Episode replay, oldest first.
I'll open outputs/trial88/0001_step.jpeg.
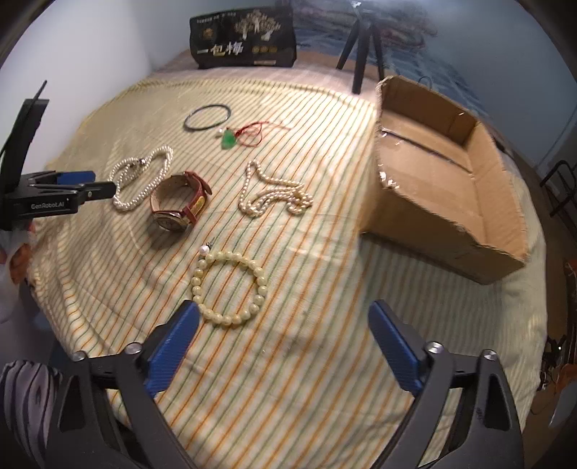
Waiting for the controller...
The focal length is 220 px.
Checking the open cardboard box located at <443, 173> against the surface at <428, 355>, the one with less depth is the surface at <428, 355>.
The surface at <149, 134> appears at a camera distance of 259 mm.
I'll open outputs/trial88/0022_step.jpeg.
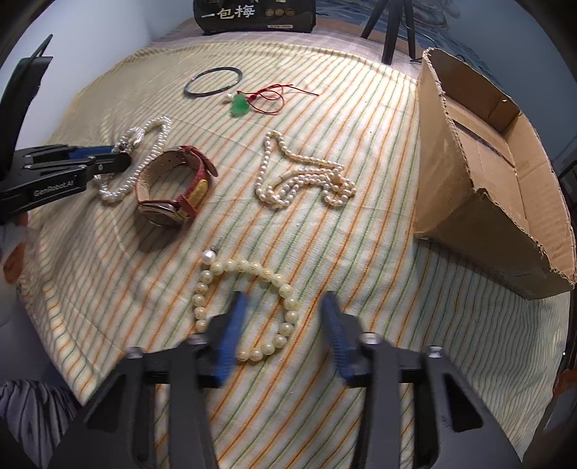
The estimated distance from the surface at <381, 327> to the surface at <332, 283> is 39 mm.
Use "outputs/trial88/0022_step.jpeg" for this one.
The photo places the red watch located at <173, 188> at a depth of 148 mm.
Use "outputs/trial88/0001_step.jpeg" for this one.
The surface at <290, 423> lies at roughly 119 mm from the camera.
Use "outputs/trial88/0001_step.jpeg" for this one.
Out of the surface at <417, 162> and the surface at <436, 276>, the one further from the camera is the surface at <417, 162>.
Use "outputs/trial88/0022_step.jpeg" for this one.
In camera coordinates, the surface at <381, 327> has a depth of 112 mm.
